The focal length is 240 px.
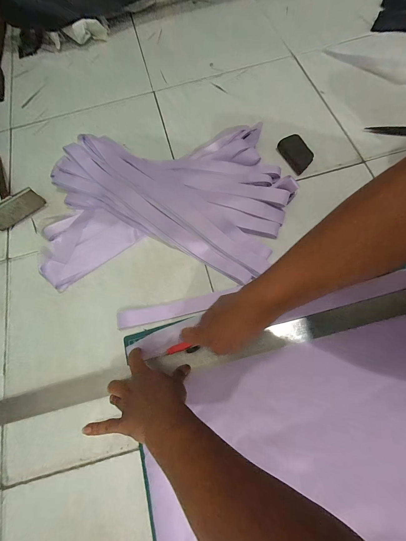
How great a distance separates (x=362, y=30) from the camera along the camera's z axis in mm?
677

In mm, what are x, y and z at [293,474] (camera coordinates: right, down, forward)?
(125, 282, 327)

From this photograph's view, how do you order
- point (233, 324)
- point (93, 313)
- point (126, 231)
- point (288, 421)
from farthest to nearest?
1. point (126, 231)
2. point (93, 313)
3. point (288, 421)
4. point (233, 324)

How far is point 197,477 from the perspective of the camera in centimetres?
19.6

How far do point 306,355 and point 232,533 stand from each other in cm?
26.9

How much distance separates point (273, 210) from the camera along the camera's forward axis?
1.525 feet

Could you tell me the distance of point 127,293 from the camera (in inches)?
17.73

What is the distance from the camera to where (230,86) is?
62.8 cm

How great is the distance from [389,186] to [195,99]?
0.573 meters

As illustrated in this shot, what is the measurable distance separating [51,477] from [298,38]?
1.198 meters

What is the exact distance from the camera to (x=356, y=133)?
543 millimetres

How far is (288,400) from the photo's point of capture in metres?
0.364

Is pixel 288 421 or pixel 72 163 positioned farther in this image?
pixel 72 163

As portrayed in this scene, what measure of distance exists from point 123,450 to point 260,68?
91.2 centimetres

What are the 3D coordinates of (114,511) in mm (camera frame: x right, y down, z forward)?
(-129, 350, 342)

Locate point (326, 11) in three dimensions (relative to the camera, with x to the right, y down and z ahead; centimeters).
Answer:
(38.3, -80.4, 73.1)

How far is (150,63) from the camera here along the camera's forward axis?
63.8 cm

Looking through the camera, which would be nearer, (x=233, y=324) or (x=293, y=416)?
(x=233, y=324)

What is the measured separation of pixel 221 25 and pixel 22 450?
123.4cm

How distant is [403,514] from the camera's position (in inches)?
12.09

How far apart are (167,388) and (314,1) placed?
110.9 centimetres

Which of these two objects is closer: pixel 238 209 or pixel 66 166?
pixel 238 209

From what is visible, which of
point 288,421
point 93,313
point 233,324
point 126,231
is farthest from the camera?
point 126,231
